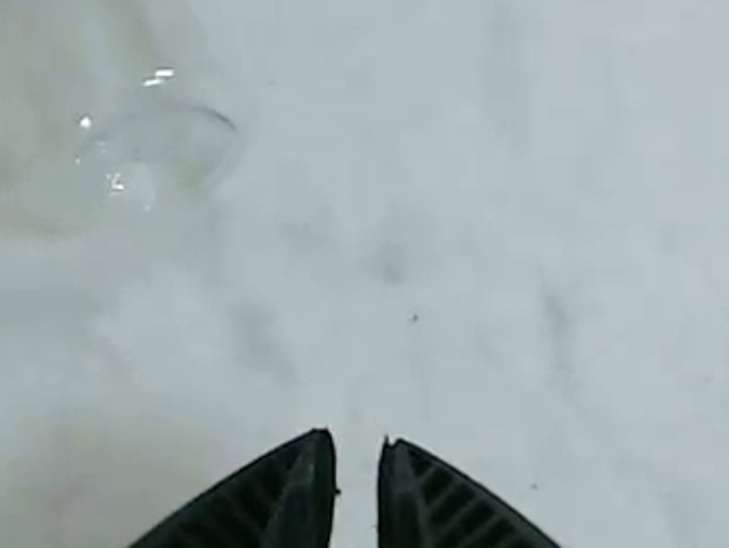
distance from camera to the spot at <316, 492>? It's roughly 13.1cm from the lens.
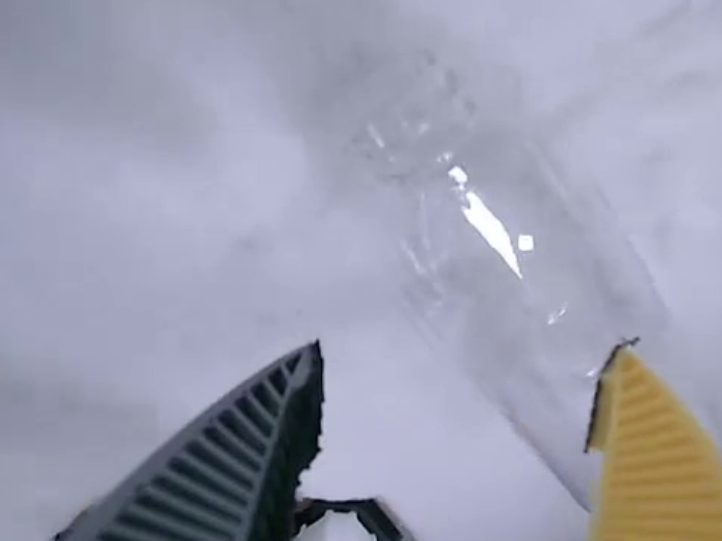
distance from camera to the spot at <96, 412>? It's roughly 20.9cm from the lens.
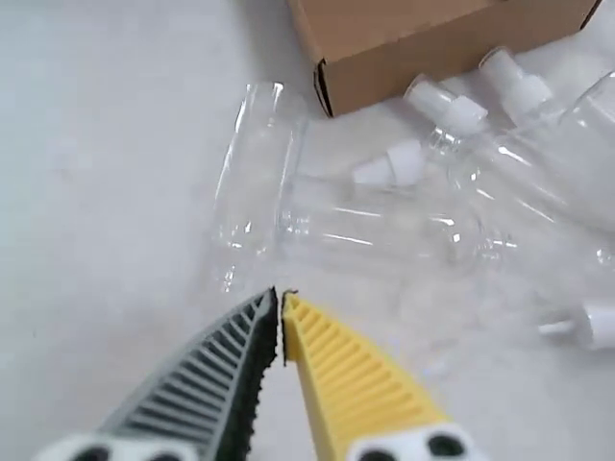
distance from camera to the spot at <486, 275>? It's roughly 21.7cm from the lens.
